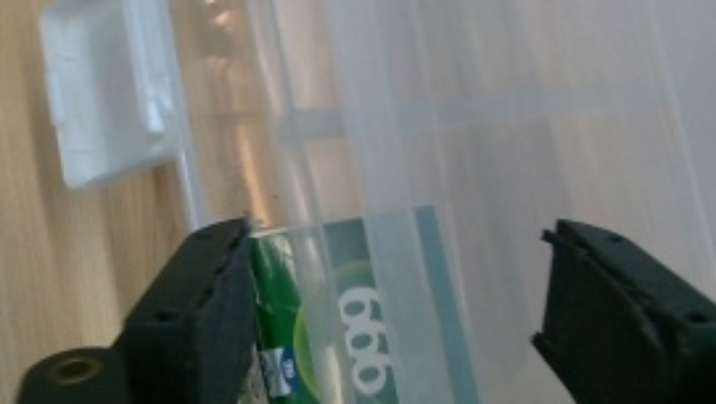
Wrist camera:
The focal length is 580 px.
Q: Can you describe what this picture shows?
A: A gripper's two dark jaws are over a clear plastic container on a wooden surface, with a green box showing partly through the plastic.
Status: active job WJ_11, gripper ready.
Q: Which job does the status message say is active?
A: The active job is WJ_11.
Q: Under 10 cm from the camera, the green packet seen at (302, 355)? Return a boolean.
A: false
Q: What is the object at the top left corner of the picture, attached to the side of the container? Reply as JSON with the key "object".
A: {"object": "white plastic clip"}
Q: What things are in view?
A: A clear plastic container with a white clip, a green box, a wooden surface and two black gripper jaws.
